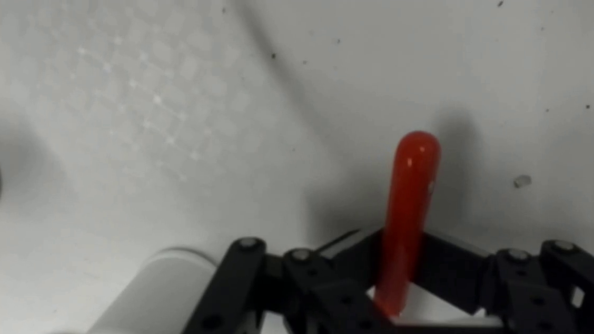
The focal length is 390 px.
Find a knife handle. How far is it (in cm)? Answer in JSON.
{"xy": [413, 184], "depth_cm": 13.1}
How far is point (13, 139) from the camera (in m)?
0.169
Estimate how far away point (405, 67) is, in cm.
14.2
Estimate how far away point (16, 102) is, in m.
0.163
